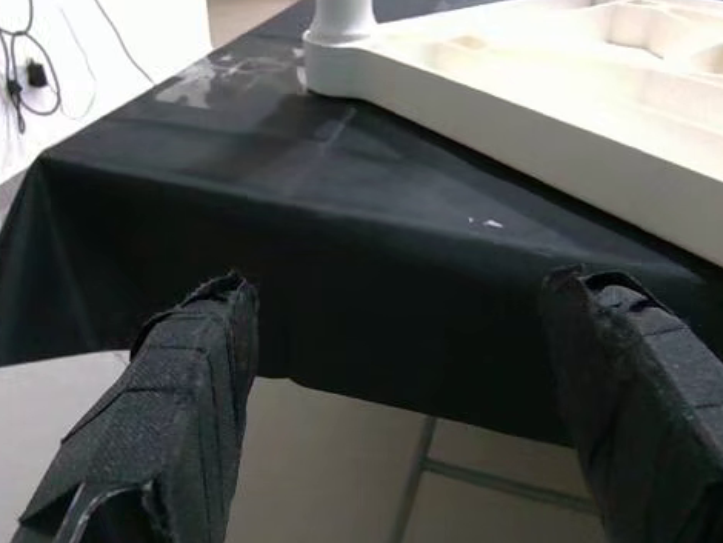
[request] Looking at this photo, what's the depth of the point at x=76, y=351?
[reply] about 32.3 centimetres
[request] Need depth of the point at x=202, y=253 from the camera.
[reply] about 29.0 centimetres
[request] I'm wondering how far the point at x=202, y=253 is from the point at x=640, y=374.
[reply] about 24.2 centimetres
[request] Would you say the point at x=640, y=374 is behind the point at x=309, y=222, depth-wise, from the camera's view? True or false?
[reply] false
